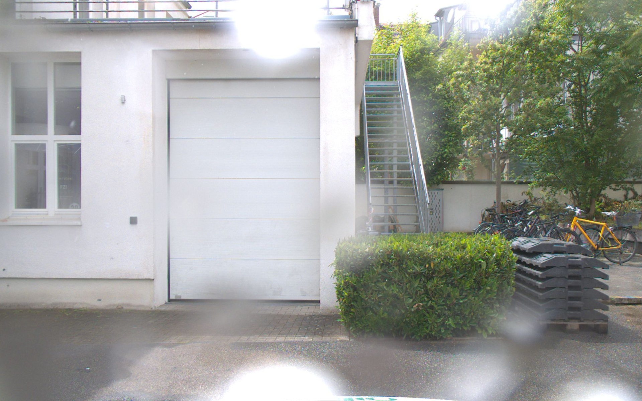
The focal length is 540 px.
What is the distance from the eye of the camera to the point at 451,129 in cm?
1896

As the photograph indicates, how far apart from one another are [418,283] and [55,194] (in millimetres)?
5792

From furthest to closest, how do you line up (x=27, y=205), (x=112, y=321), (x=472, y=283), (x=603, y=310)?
1. (x=27, y=205)
2. (x=112, y=321)
3. (x=603, y=310)
4. (x=472, y=283)

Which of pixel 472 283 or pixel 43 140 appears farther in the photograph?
pixel 43 140

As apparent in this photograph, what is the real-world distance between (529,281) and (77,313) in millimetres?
6193

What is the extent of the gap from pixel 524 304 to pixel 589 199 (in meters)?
10.3

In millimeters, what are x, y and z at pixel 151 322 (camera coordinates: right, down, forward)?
(-2569, 1750, 7929)

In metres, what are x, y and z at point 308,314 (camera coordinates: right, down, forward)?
(-0.27, 1.72, 8.29)

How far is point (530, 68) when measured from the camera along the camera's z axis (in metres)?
16.4

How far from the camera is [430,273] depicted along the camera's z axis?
582 centimetres

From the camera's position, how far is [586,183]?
591 inches

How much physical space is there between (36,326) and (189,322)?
212 centimetres

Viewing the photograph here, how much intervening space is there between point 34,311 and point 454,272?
6.10m

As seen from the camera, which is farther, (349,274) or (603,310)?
(603,310)

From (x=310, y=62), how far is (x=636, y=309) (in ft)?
19.1

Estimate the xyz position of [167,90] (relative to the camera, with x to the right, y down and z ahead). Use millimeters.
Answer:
(-2496, -1604, 8463)

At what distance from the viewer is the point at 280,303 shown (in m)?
8.50

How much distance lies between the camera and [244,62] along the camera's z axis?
840 cm

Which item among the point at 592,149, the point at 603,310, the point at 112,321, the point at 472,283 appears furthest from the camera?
the point at 592,149

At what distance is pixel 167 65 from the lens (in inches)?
333

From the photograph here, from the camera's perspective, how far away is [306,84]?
336 inches

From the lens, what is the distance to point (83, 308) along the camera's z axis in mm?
7893
